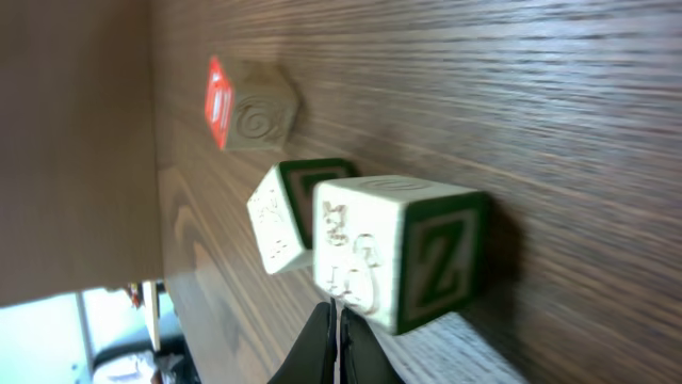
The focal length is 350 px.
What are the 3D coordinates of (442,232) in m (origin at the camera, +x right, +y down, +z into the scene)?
(0.023, 0.009, 0.077)

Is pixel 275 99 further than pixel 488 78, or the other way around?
pixel 275 99

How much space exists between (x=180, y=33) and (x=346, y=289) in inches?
12.33

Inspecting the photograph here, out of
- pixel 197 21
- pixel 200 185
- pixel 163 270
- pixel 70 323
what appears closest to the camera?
pixel 197 21

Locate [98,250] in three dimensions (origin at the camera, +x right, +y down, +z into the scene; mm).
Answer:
(-345, 85, 494)

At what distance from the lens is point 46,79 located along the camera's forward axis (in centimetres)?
40.2

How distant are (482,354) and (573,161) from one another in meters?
0.054

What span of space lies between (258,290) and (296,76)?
5.32 inches

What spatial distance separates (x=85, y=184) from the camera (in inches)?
18.07

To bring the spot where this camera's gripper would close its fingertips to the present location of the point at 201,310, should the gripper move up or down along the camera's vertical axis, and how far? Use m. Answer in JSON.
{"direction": "down", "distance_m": 0.090}

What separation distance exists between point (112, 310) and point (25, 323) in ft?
1.384

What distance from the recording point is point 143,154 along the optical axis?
0.481m

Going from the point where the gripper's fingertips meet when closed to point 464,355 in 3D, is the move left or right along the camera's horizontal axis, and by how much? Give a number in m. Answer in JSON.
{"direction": "right", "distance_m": 0.035}

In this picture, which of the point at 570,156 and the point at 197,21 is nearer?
the point at 570,156

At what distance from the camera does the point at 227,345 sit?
0.957 feet

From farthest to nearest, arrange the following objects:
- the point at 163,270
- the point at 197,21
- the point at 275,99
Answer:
the point at 163,270 → the point at 197,21 → the point at 275,99

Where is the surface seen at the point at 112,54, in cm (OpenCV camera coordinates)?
(-28.0, -16.9, 42.6)

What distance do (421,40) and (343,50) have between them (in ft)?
0.119

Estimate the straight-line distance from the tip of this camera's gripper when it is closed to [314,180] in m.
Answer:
0.043

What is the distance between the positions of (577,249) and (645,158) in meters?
0.021

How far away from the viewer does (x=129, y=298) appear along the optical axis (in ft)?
6.065

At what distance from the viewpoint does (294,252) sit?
10.5 centimetres

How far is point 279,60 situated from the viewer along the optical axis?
16.2cm

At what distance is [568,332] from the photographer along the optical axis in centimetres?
7.2

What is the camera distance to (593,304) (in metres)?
0.068

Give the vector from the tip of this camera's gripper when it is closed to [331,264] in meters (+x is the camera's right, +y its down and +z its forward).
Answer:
(-0.001, -0.016, -0.006)

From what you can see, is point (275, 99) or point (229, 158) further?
point (229, 158)
